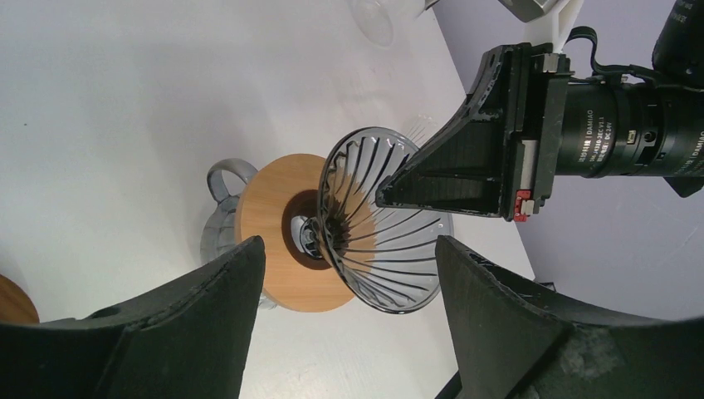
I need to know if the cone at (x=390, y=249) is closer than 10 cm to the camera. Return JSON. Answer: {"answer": false}
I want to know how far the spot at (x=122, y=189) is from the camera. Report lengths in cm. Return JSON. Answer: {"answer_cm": 28.7}
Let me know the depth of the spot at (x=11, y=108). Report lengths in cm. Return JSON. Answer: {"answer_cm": 25.4}
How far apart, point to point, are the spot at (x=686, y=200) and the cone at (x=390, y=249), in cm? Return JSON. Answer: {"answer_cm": 59.7}
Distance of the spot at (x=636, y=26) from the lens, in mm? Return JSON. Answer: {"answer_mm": 544}
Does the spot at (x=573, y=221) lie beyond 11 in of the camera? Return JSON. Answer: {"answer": true}
